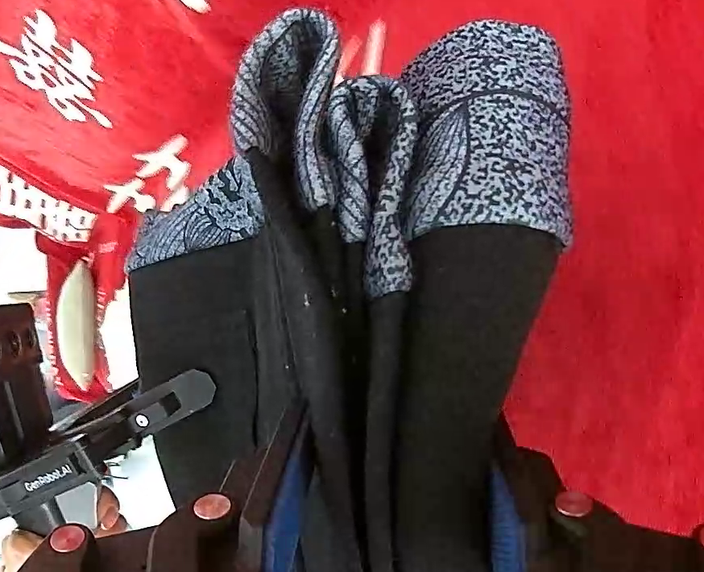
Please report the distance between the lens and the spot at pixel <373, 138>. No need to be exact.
107 millimetres
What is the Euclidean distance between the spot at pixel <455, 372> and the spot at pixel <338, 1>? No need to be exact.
335 millimetres
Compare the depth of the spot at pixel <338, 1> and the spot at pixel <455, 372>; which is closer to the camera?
the spot at pixel <455, 372>
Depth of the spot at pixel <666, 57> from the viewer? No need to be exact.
150 millimetres
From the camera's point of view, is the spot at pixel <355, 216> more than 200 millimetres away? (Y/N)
N
